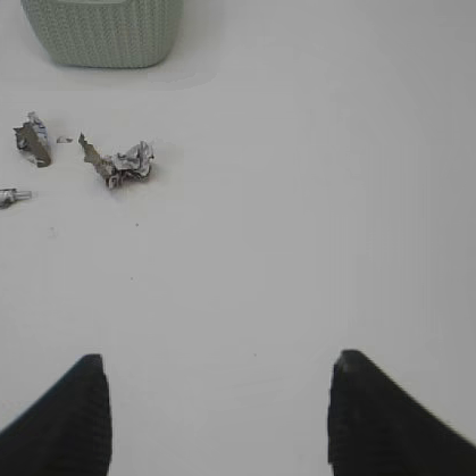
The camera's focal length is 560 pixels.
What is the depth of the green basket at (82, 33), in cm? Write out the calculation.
Real size ≈ 13.1 cm
Edges: (36, 34), (176, 34)
Size in pixels = 176 - 36 = 140 px
Depth = focal length × real size / size in pixels = 560 × 13.1 / 140 = 52.4 cm
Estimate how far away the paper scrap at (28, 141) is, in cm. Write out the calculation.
Real size ≈ 2.7 cm
Edges: (16, 143), (48, 138)
Size in pixels = √((48 - 16)² + (143 - 138)²) = 32 px
Depth = focal length × real size / size in pixels = 560 × 2.7 / 32 = 47.2 cm
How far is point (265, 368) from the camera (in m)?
0.367
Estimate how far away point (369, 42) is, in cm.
59.6
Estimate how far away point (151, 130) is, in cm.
50.8
